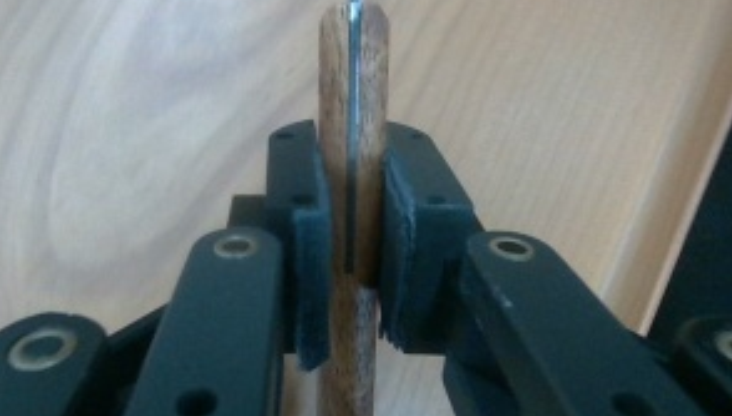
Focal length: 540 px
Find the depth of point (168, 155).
Approx. 5.2 in.
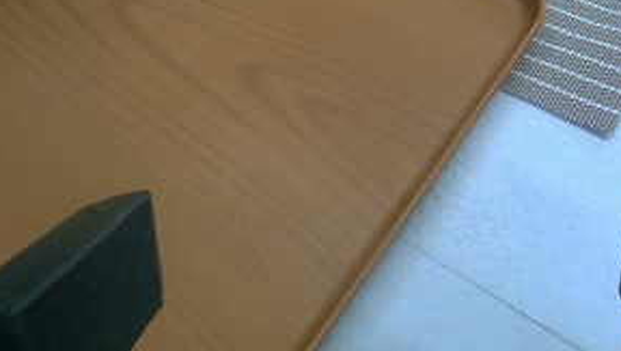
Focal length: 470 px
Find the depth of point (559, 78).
Approx. 8.3 in.
